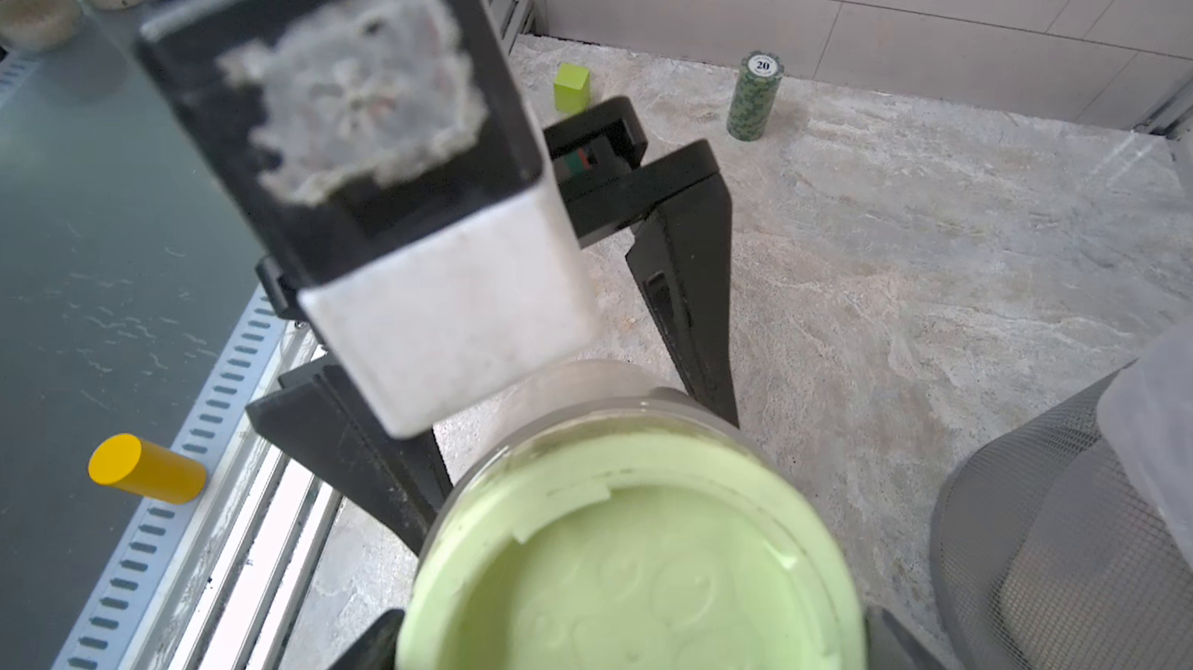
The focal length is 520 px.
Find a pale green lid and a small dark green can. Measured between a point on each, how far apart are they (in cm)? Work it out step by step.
Pale green lid: pixel (631, 626), depth ≈ 8.8 cm
Small dark green can: pixel (761, 68), depth ≈ 49.3 cm
Difference across the image ≈ 31.0 cm
Depth difference = 49.3 - 8.8 = 40.5 cm
Distance = √(difference across the image² + depth difference²) = √(31.0² + 40.5²) = 51.0 cm
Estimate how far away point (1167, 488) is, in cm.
18.0
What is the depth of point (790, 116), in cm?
56.5
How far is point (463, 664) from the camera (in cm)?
8.6
